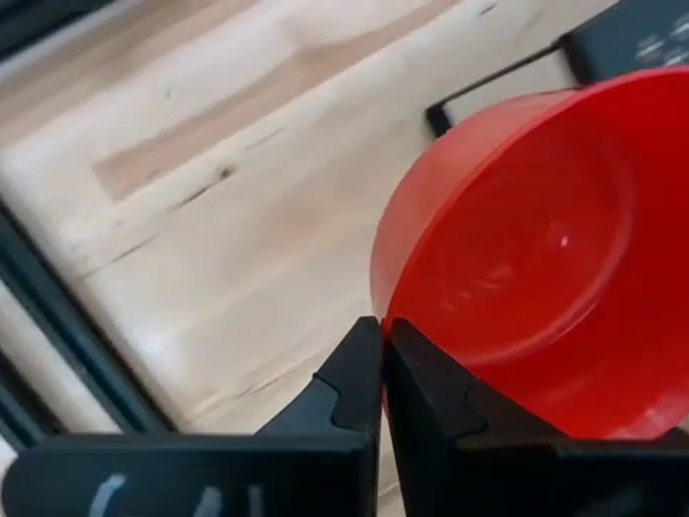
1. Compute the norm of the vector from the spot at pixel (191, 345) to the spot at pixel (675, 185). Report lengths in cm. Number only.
26.6
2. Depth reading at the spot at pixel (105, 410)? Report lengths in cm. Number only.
27.6
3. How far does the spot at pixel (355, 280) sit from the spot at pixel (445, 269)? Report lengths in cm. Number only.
16.3
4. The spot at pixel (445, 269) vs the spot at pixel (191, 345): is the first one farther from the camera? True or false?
false
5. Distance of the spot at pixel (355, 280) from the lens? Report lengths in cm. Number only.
31.1
